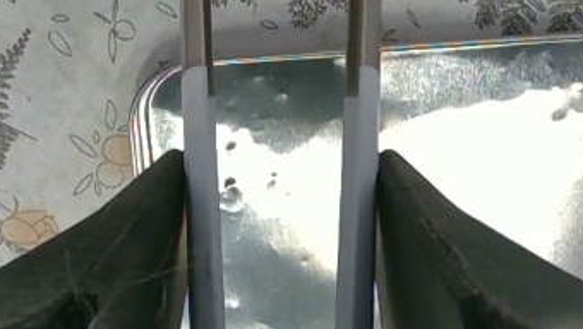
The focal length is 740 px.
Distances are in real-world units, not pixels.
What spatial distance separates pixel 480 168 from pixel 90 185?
0.136m

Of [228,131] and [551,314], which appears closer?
[551,314]

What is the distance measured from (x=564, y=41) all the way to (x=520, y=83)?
20mm

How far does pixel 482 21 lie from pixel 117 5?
4.68 inches

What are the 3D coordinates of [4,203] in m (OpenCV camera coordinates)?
(-0.097, 0.013, 0.253)

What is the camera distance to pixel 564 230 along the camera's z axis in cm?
27.7

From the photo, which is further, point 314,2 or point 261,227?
point 261,227

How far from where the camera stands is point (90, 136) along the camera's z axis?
246 millimetres

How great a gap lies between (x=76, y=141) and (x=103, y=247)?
0.161 metres

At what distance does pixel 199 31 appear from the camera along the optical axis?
0.454 feet

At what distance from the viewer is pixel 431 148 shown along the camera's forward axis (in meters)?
0.259

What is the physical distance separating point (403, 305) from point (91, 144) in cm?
16.8

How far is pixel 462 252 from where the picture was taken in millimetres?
92

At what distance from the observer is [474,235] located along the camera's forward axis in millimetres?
100

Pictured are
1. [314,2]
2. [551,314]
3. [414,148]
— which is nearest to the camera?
[551,314]

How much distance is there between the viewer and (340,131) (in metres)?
0.253

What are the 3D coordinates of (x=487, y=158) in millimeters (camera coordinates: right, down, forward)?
(69, -3, 263)

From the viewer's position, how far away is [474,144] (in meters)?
0.260

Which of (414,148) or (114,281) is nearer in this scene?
(114,281)

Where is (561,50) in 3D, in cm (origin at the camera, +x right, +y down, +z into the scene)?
(9.1, -3.9, 24.8)

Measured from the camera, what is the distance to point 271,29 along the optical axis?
0.777 feet

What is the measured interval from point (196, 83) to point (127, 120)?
0.115m

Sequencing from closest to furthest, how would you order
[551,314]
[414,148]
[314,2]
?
[551,314] < [314,2] < [414,148]
